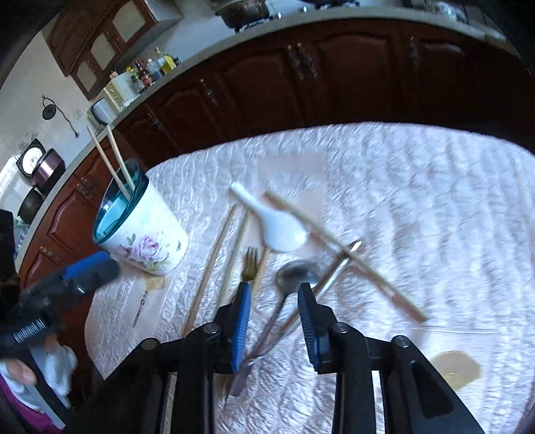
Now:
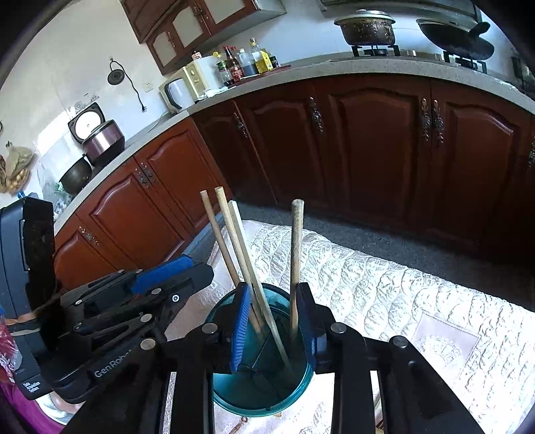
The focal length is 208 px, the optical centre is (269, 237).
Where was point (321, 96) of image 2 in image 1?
[208, 76]
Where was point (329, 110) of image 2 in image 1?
[217, 85]
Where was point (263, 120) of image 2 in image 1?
[171, 112]
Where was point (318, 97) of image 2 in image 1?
[206, 77]
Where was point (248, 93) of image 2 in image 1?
[154, 93]
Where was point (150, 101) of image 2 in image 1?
[81, 126]
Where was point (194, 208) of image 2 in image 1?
hidden
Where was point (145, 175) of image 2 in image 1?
[87, 188]
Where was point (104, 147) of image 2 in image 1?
[48, 173]
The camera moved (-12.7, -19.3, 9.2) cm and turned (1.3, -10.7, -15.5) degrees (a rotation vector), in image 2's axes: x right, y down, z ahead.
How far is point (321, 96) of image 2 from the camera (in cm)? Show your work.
Same point in image 1: (208, 76)
Lens distortion: too large to triangulate
Depth by eye ≈ 59.0 cm
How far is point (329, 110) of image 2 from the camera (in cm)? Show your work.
Same point in image 1: (217, 85)
Lens distortion: too large to triangulate
Depth by eye ≈ 61.9 cm
